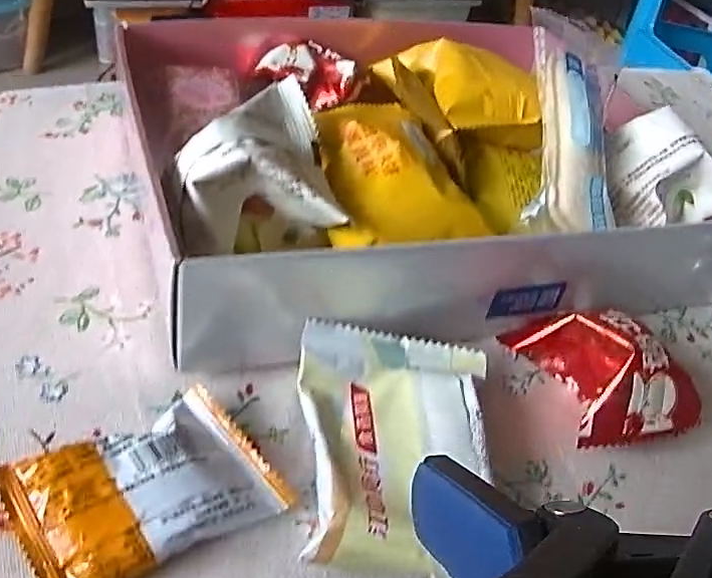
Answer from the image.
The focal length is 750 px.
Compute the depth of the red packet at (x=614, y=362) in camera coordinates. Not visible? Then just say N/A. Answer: About 233 millimeters
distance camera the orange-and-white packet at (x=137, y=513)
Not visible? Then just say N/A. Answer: About 185 millimeters
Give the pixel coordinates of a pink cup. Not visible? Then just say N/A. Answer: N/A
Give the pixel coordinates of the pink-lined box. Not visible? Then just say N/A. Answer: (x=448, y=287)
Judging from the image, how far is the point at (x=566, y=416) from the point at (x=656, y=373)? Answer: About 35 millimeters
